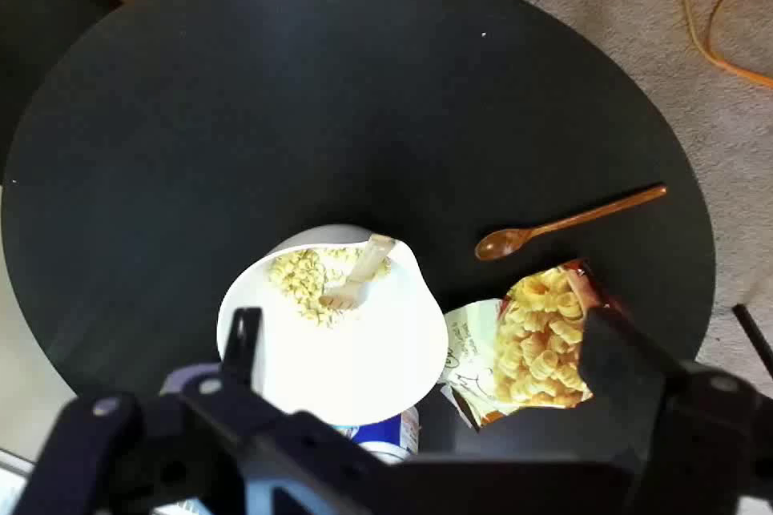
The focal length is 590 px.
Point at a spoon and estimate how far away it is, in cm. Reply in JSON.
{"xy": [569, 220], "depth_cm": 73.9}
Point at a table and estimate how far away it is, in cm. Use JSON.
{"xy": [282, 108], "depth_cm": 72.0}
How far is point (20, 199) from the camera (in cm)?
86.7
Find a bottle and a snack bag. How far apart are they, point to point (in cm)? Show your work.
Bottle: pixel (394, 432), depth ≈ 82.5 cm
Snack bag: pixel (531, 340), depth ≈ 81.3 cm
Gap across the image ≈ 22.8 cm
Depth gap = 82.5 − 81.3 = 1.2 cm
Straight-line distance = √(gap across the image² + depth gap²) = √(22.8² + 1.2²) = 22.8 cm
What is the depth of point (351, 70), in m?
0.680
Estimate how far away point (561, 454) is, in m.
1.012
